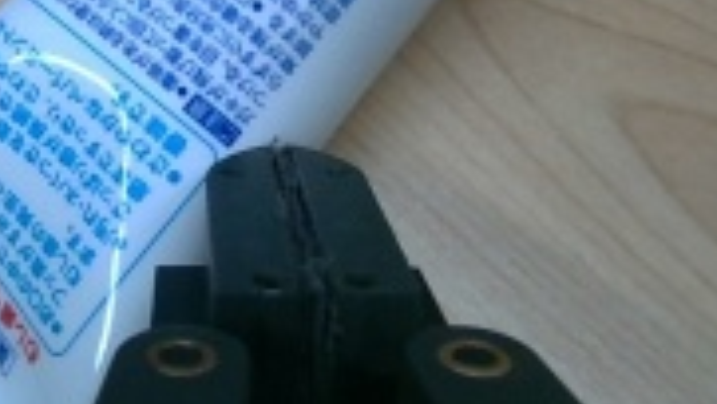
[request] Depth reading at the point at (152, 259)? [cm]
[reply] 8.7cm
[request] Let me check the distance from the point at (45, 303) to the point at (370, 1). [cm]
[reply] 5.5cm
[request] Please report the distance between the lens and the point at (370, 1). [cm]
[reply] 11.2cm
